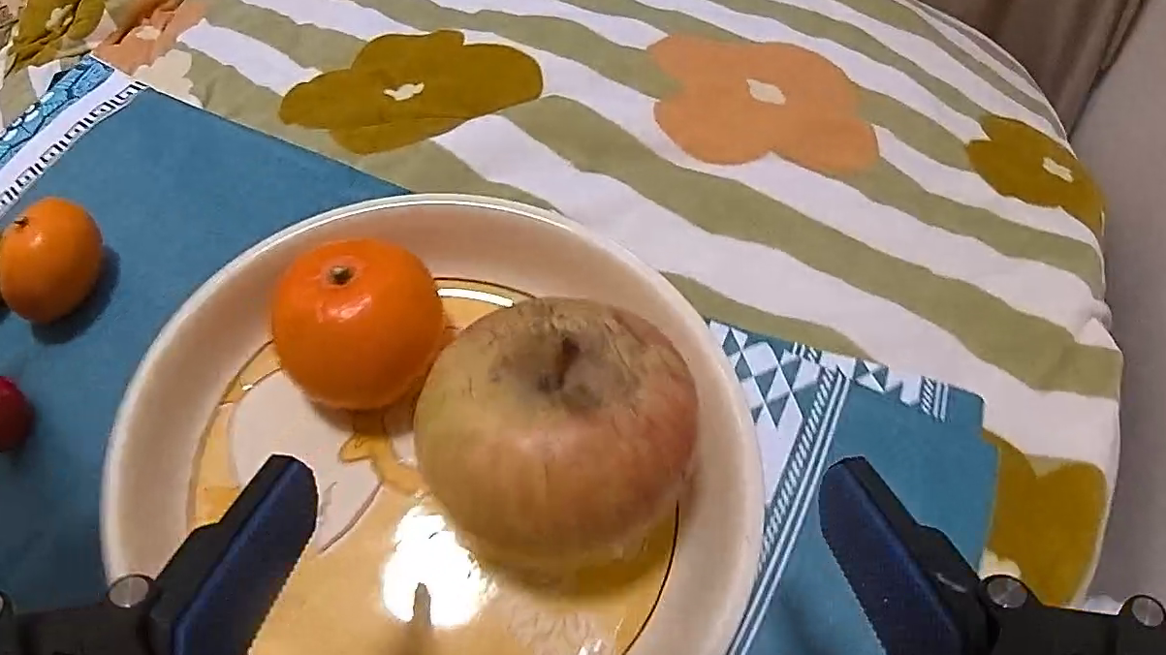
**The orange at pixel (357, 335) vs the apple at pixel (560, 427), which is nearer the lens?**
the apple

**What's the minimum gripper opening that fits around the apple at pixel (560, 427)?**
2.7 inches

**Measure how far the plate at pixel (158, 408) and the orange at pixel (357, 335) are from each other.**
3.2 inches

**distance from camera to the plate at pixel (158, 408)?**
6.4 inches

